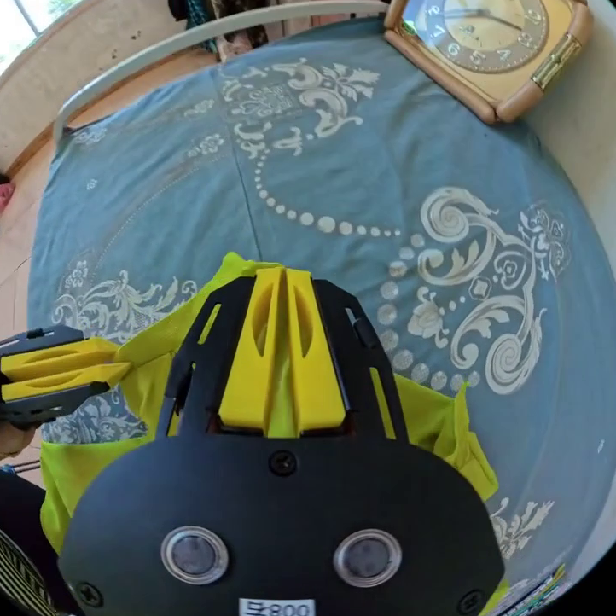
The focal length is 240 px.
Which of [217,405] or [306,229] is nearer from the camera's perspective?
[217,405]

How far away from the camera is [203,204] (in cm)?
22.2

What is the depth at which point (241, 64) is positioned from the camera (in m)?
0.271

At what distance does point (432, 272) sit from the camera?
0.202 m

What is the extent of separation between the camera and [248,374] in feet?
0.235

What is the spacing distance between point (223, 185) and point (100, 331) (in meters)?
0.213

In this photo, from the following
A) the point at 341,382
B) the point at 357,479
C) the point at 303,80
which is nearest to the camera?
the point at 357,479

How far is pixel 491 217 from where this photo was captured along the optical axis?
0.208 metres

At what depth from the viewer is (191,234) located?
0.216 metres

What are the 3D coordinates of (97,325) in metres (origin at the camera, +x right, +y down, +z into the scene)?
(-0.230, 0.027, 0.200)

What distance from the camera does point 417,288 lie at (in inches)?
7.88

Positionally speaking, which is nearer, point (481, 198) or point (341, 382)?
point (341, 382)

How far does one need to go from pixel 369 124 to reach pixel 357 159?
0.067 meters

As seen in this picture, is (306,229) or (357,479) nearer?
(357,479)

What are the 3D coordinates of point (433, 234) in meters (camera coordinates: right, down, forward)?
(0.123, -0.067, 0.208)

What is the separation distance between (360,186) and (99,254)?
0.314 meters

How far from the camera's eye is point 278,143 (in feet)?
0.766

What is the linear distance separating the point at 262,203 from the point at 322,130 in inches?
4.89

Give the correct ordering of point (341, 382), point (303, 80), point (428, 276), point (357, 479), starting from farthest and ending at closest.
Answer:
point (303, 80), point (428, 276), point (341, 382), point (357, 479)

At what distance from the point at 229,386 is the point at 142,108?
0.499m

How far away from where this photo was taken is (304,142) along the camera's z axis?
0.232 meters

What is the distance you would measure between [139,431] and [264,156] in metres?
0.321

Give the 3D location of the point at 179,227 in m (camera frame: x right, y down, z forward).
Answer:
(-0.134, -0.083, 0.218)
